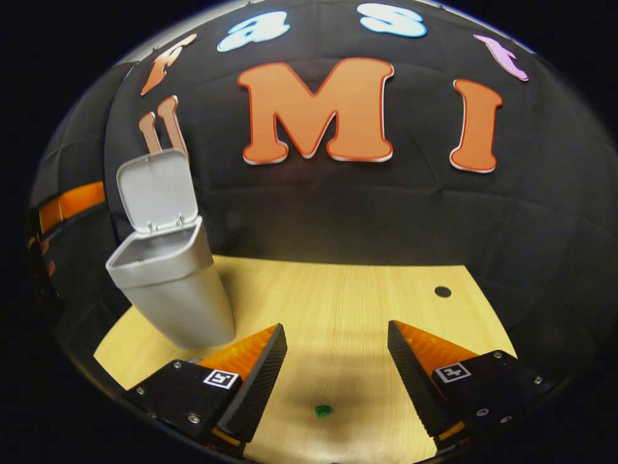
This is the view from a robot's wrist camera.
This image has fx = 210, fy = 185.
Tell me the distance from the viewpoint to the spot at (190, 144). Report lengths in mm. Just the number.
460
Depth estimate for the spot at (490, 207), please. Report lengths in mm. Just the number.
428
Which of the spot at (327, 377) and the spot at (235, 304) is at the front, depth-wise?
spot at (327, 377)
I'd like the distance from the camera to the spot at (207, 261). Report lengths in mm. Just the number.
364
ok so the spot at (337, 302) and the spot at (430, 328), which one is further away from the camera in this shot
spot at (337, 302)
